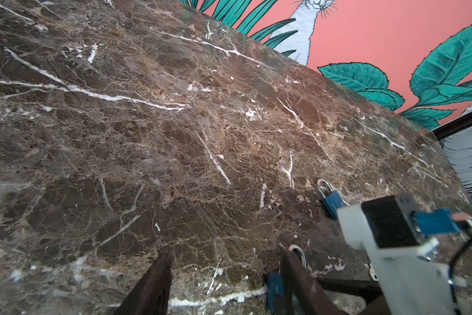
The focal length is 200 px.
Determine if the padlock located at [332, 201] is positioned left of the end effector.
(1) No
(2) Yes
(1) No
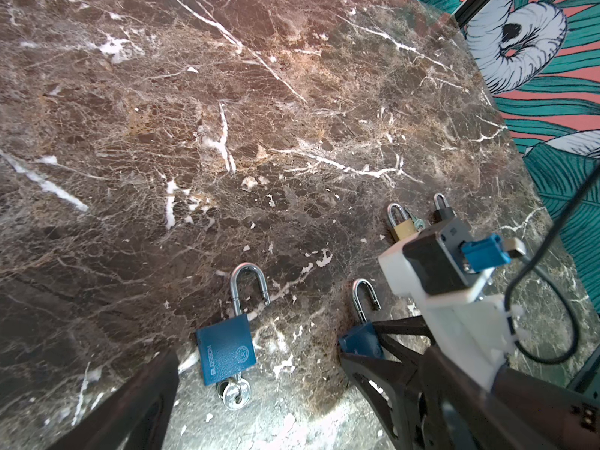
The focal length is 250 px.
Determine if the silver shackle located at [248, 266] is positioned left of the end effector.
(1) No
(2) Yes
(2) Yes
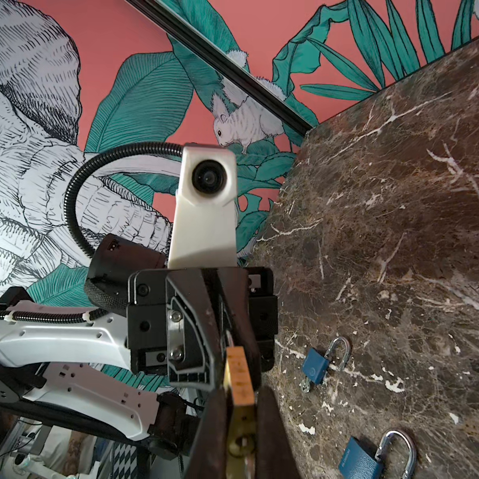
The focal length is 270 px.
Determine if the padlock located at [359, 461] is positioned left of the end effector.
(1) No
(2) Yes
(1) No
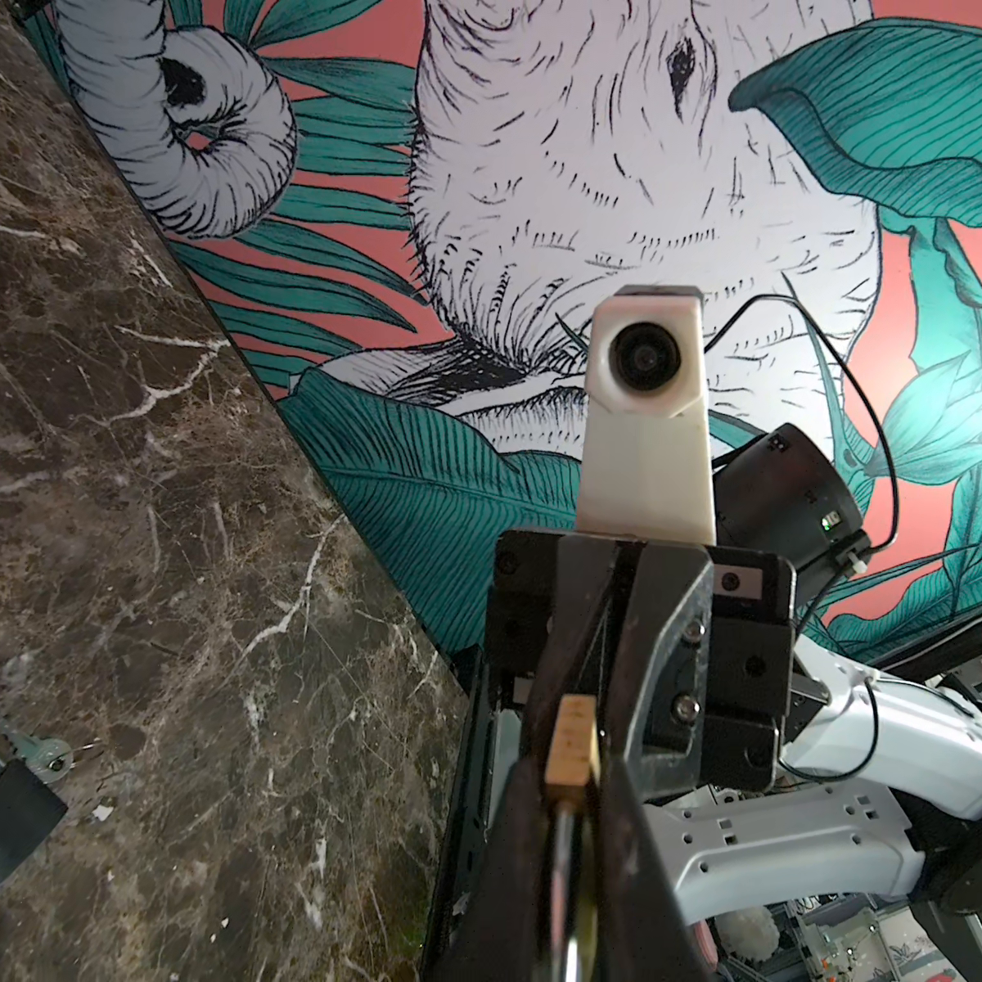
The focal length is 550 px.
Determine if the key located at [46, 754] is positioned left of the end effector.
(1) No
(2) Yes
(2) Yes
